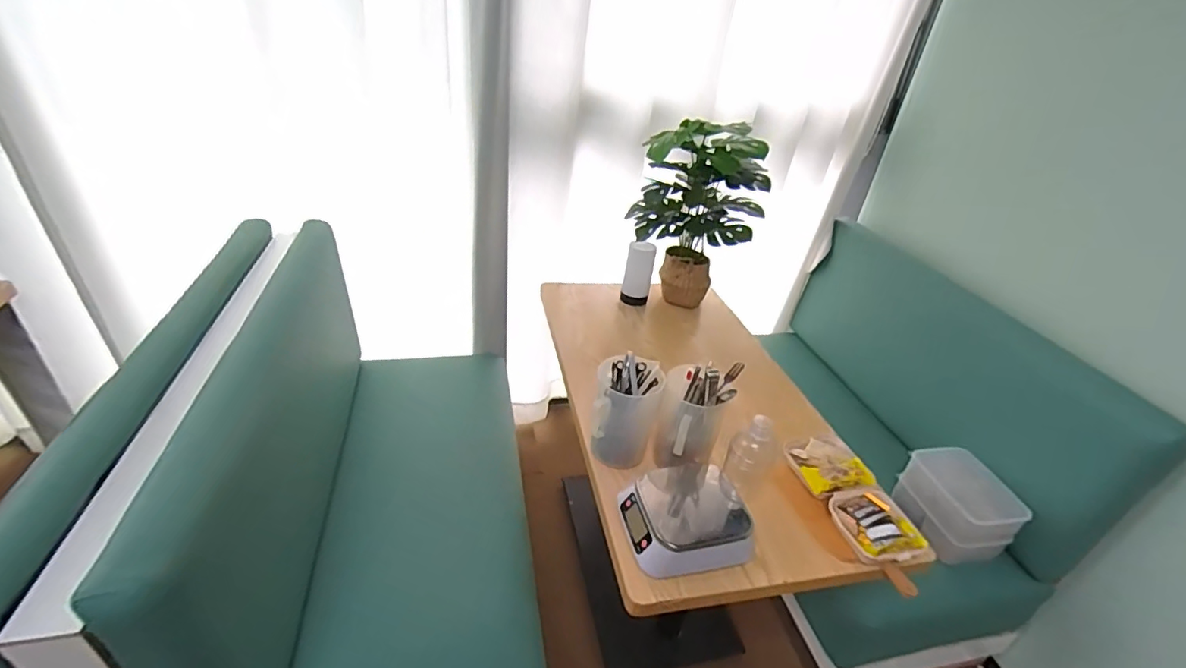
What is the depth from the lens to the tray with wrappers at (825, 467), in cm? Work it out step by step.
Edge pixels: (785, 448), (876, 484)
True size across the line of sight: about 19.9 cm
Size in the image = sqrt((876 - 785)^2 + (484 - 448)^2) = 98 px
Focal length: about 530 px
Depth = focal length * true size / size in the image = 530 * 19.9 / 98 = 107.6 cm
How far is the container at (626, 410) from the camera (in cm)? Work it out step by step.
Edge pixels: (632, 352), (620, 469)
True size across the line of sight: about 23.6 cm
Size in the image = sqrt((632 - 620)^2 + (469 - 352)^2) = 118 px
Depth = focal length * true size / size in the image = 530 * 23.6 / 118 = 106.0 cm
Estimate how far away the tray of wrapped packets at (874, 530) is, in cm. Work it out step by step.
Edge pixels: (847, 490), (902, 562)
True size across the line of sight: about 16.5 cm
Size in the image = sqrt((902 - 847)^2 + (562 - 490)^2) = 91 px
Depth = focal length * true size / size in the image = 530 * 16.5 / 91 = 96.1 cm
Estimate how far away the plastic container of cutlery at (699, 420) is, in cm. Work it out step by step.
Edge pixels: (709, 362), (690, 463)
True size across the line of sight: about 19.7 cm
Size in the image = sqrt((709 - 690)^2 + (463 - 362)^2) = 103 px
Depth = focal length * true size / size in the image = 530 * 19.7 / 103 = 101.4 cm
